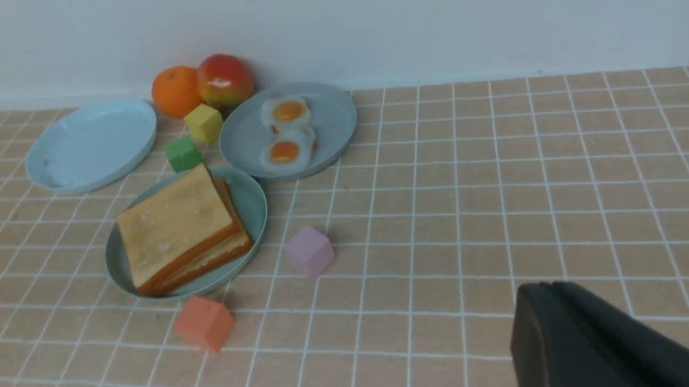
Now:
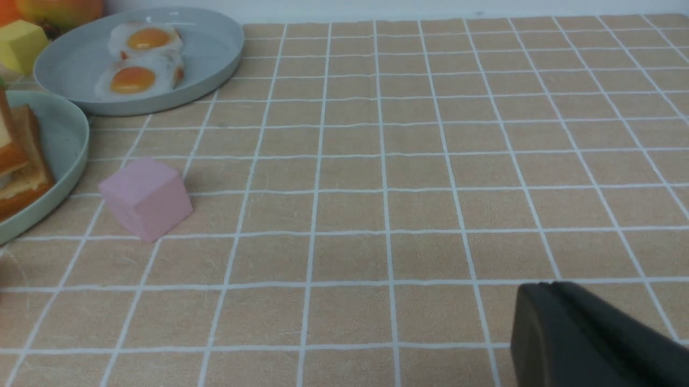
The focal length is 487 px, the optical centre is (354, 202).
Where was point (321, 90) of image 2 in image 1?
[412, 155]
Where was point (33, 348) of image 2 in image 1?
[259, 347]
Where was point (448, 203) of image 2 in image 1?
[502, 255]
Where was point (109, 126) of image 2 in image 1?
[273, 189]
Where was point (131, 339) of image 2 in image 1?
[311, 344]
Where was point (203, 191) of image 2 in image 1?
[340, 242]
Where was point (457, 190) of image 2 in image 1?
[510, 245]
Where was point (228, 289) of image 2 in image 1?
[362, 314]
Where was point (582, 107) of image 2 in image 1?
[613, 170]
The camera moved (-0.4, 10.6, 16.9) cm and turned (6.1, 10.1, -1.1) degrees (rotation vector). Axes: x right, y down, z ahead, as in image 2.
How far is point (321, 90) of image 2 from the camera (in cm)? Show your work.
Match in image 1: (412, 155)
Lens distortion: small
Without the rotation = (412, 155) rotated by (-6.1, -10.1, 1.1) degrees = (326, 208)
Parallax in y = 208 − 90 = 118 px
Pixels from centre = 208 − 202 = 6 px
Depth = (focal length × move down − pixels from centre × move ahead) / parallax = (487 × 10.6 − 6 × 16.9) / 118 = (5162.2 − 101.4) / 118 = 5060.8 / 118 = 42.9 cm
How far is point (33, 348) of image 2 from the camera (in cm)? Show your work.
Match in image 1: (259, 347)
Lens distortion: small
Without the rotation = (259, 347) rotated by (-6.1, -10.1, 1.1) degrees = (156, 412)
Parallax in x = 156 − 33 = 123 px
Pixels from centre = 156 − 354 = -198 px
Depth = (focal length × move right − pixels from centre × move ahead) / parallax = (487 × (-0.4) − (-198) × 16.9) / 123 = (-194.8 − (-3346.2)) / 123 = 3151.4 / 123 = 25.6 cm
